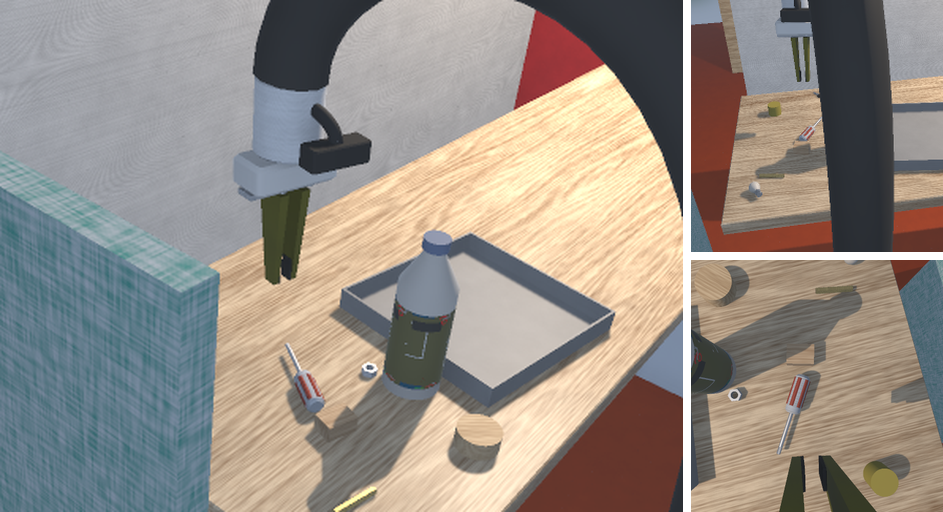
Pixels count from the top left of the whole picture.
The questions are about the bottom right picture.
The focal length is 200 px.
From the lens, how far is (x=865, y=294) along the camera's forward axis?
0.974ft

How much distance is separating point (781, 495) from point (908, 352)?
27.2 centimetres

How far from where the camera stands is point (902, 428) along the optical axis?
292 millimetres

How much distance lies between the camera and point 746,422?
0.885 ft

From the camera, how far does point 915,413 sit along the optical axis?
11.61 inches

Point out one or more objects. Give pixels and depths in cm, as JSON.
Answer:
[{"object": "screwdriver", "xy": [795, 402], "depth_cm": 25.7}, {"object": "cylinder", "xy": [880, 478], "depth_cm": 25.5}, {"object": "block", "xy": [800, 354], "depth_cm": 26.4}, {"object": "nut", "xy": [731, 393], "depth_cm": 26.4}]

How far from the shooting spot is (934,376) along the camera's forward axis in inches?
25.53

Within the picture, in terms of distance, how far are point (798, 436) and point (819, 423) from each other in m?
0.035

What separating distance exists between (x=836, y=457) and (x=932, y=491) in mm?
143

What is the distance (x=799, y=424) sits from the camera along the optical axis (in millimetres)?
277

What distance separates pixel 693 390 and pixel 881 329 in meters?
0.257

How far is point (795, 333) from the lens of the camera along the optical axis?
284 millimetres

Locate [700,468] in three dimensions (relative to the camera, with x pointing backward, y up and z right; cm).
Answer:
(-26.0, -11.6, -16.4)

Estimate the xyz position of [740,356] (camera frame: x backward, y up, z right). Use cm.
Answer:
(-27.4, 4.1, -11.0)

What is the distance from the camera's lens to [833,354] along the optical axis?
28.8 centimetres
